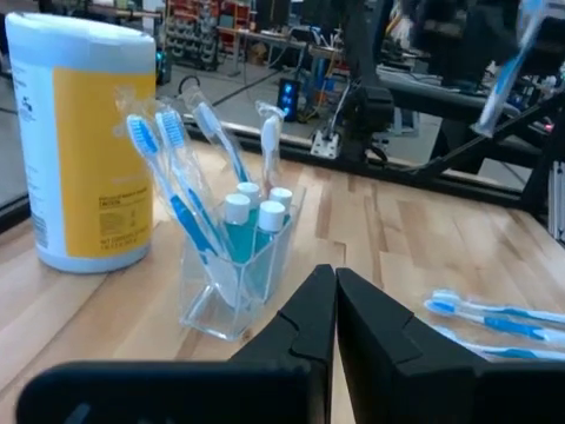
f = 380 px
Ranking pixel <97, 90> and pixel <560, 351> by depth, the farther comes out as pixel <560, 351>.
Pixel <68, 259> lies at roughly 38.2cm from the camera.
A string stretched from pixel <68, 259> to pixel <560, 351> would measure 51.9cm.
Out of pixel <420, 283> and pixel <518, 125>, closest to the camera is pixel <420, 283>.
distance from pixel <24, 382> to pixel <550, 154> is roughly 84.4cm
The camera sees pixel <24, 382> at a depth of 28.5cm.
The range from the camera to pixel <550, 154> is 69.6cm.
